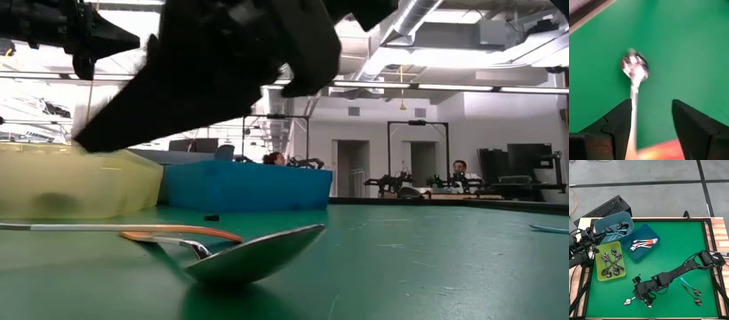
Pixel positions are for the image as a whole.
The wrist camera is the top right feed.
Prompt: How far is the silver-handled spoon near (635,70) in front of your fingers, counting only the direction they point?
Response: Approx. 6.2 cm.

Prompt: How big is the sideways gap from the hand to the silver-handled spoon near (635,70), and which way?
Response: Left 1.4 cm.

Prompt: Is the silver-handled spoon near (635,70) higher or lower than the gripper's aim point in the wrist camera, and by what distance?
Response: Up 0.8 cm.

